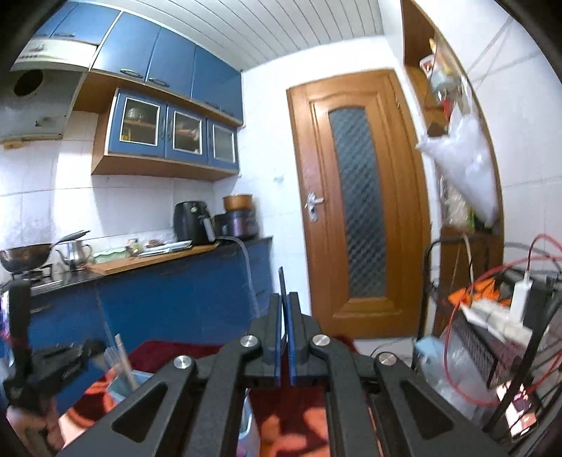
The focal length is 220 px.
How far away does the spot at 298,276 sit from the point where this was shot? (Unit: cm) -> About 159 cm
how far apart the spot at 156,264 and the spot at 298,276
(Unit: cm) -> About 104 cm
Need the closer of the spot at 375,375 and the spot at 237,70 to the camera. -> The spot at 375,375
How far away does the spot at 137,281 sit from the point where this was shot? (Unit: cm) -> About 70 cm
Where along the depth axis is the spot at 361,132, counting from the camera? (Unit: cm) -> About 121 cm
